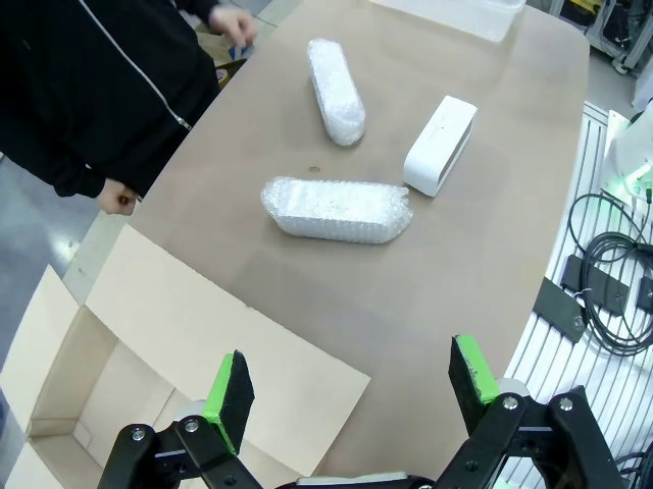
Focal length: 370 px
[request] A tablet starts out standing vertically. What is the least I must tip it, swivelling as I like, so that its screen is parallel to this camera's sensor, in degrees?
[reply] 70
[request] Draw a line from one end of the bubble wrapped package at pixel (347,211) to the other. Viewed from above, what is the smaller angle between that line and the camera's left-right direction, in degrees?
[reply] 6
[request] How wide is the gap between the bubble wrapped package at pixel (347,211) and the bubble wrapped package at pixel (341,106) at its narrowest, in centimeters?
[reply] 9.3
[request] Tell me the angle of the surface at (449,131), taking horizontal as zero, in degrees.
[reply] 1
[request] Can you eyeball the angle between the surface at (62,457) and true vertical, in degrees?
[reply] 1
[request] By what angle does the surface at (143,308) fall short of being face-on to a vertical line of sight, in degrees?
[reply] 4
